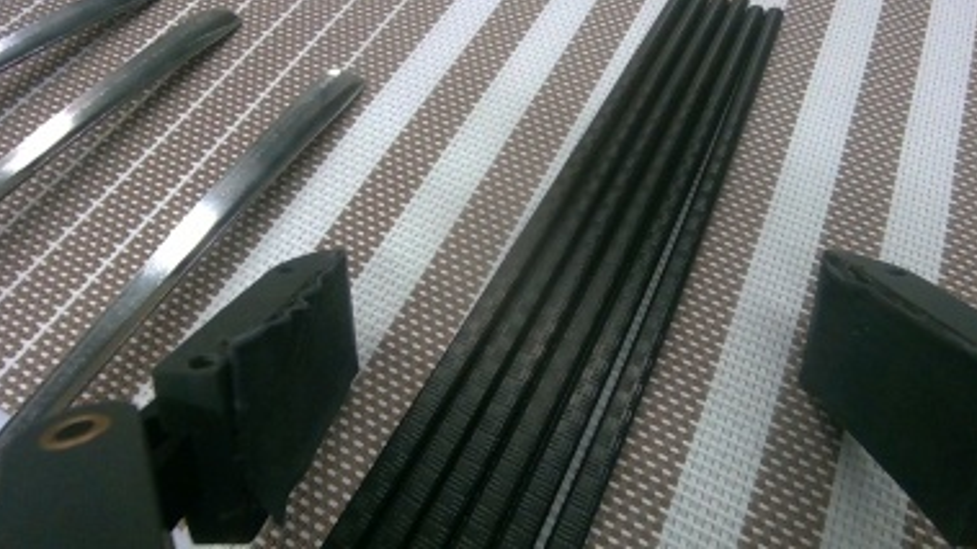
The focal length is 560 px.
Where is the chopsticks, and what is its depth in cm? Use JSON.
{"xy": [601, 305], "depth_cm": 10.2}
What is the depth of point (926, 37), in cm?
14.0
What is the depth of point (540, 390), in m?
0.095
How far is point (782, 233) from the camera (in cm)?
11.4
